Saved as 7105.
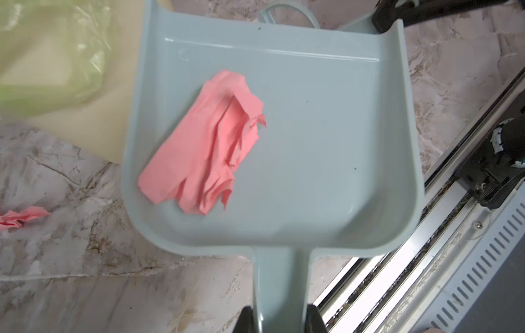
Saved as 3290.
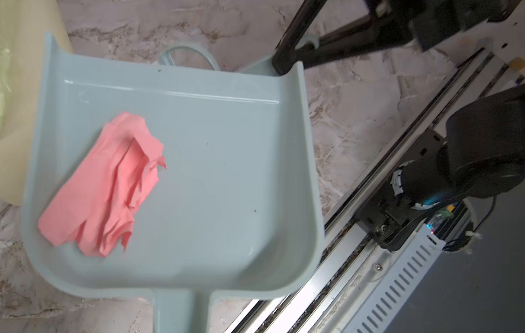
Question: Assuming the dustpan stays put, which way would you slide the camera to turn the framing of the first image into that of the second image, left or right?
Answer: right

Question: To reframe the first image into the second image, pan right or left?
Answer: right

